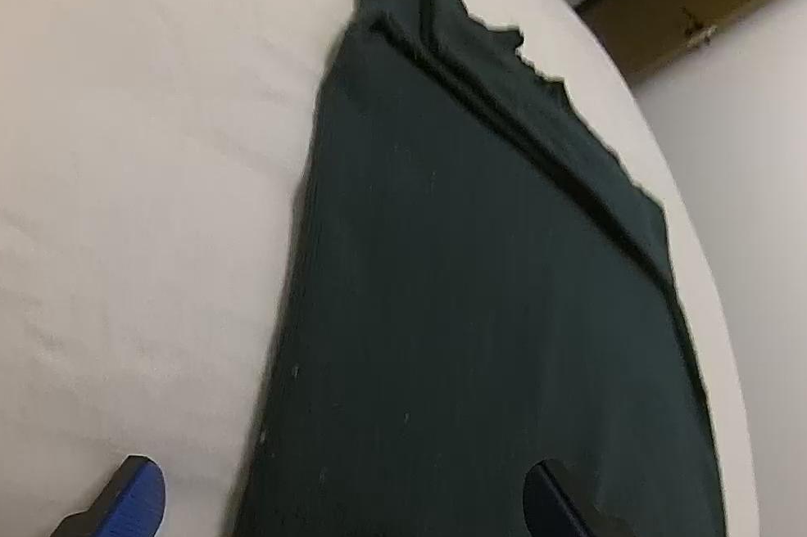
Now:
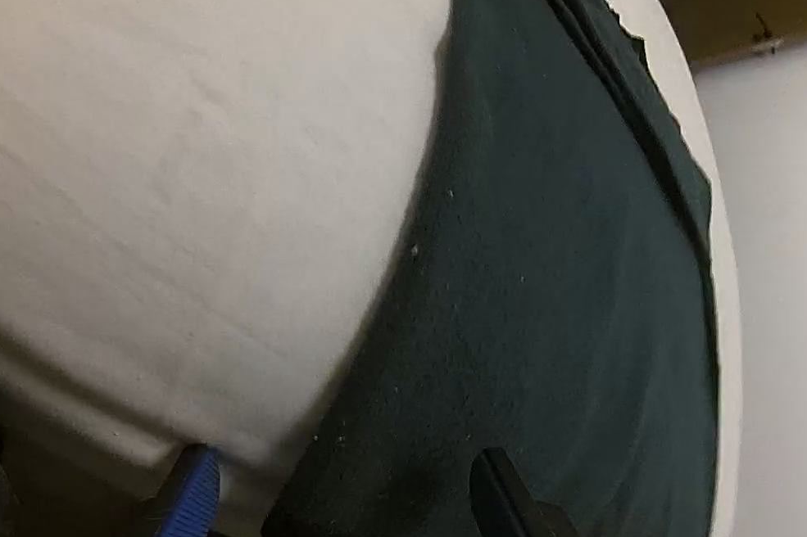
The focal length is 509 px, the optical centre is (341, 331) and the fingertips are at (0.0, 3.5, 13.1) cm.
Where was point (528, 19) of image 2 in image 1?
[408, 114]
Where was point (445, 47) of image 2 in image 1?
[303, 190]
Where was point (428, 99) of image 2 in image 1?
[282, 261]
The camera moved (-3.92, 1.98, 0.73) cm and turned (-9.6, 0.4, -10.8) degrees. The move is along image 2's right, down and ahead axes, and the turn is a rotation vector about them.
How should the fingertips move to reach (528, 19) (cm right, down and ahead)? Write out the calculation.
Same point in image 1: (408, 114)
Lens distortion: too large to triangulate
Depth by eye ≈ 21.4 cm
Right of the camera ≈ 9.7 cm
Down from the camera ≈ -16.2 cm
Offset = (right, down, depth) − fingertips = (9.7, -16.2, 21.4) − (0.0, 3.5, 13.1) = (9.7, -19.7, 8.3) cm
If I closed now, would that point be between the fingertips? no
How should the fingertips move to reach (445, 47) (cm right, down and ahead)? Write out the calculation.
Same point in image 1: (303, 190)
Lens distortion: too large to triangulate
Depth by eye ≈ 15.5 cm
Right of the camera ≈ 3.6 cm
Down from the camera ≈ -9.9 cm
Offset = (right, down, depth) − fingertips = (3.6, -9.9, 15.5) − (0.0, 3.5, 13.1) = (3.6, -13.4, 2.4) cm
If I closed now, would that point be between the fingertips? no
